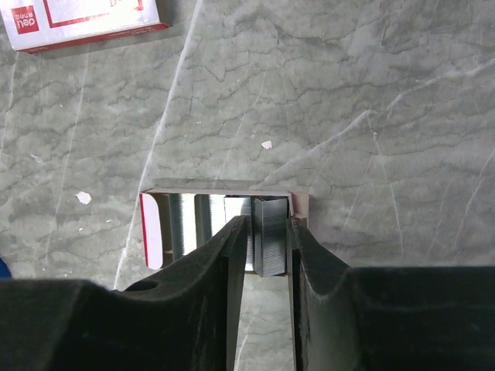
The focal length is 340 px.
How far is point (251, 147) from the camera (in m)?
0.153
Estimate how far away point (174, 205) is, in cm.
15.2
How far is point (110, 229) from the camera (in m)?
0.171
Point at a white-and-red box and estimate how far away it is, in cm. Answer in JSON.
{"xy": [49, 25], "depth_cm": 13.9}
